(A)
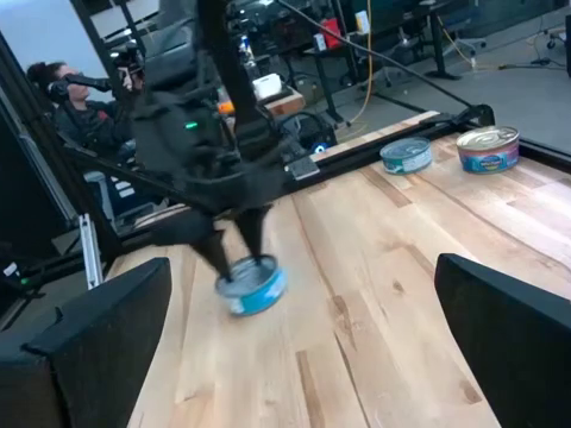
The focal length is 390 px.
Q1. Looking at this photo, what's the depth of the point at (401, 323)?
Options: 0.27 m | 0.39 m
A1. 0.39 m

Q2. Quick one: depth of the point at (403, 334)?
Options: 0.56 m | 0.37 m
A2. 0.37 m

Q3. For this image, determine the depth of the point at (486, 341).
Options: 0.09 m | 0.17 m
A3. 0.09 m

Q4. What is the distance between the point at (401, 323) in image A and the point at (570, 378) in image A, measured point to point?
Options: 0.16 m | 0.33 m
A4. 0.33 m

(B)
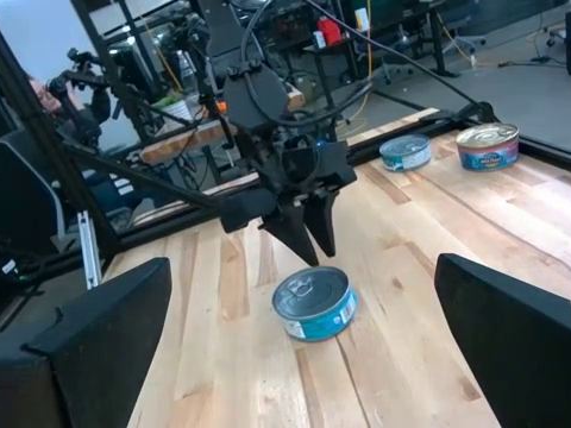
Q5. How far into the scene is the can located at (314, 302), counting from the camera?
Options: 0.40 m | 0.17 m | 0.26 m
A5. 0.40 m

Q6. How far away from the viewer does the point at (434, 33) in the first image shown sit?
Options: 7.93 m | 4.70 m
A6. 4.70 m

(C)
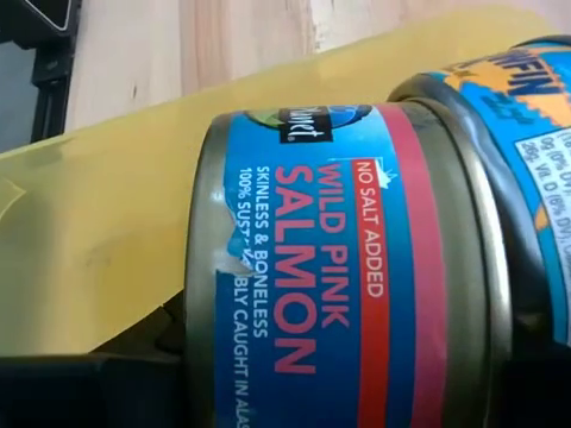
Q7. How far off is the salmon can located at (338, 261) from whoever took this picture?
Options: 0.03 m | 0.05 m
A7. 0.05 m

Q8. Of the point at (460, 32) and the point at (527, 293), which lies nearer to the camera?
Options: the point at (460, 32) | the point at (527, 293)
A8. the point at (527, 293)

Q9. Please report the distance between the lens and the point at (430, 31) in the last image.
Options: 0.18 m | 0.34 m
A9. 0.18 m

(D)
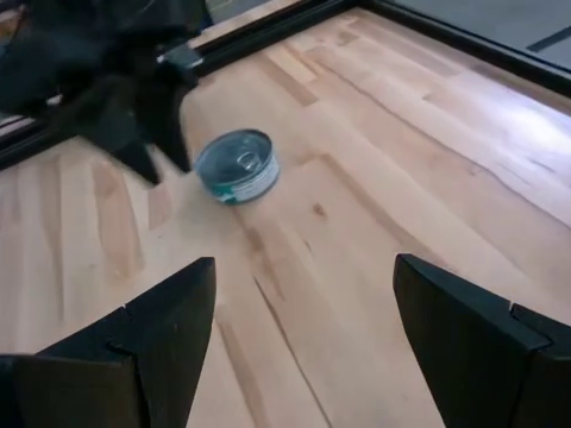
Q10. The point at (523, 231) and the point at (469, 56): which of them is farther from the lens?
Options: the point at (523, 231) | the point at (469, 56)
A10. the point at (469, 56)

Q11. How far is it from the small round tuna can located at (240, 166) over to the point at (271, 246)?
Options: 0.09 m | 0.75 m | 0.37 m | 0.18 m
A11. 0.09 m

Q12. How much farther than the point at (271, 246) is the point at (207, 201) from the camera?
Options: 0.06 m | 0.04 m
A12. 0.06 m

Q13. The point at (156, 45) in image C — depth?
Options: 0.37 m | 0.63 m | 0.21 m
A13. 0.21 m

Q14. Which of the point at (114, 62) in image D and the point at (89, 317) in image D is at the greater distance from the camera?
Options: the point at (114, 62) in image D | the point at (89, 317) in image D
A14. the point at (89, 317) in image D

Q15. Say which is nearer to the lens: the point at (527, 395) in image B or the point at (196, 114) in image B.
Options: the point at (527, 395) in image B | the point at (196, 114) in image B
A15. the point at (527, 395) in image B

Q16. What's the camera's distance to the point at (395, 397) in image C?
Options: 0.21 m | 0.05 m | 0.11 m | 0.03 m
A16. 0.05 m

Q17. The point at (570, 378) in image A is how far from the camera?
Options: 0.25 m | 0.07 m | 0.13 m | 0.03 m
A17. 0.07 m

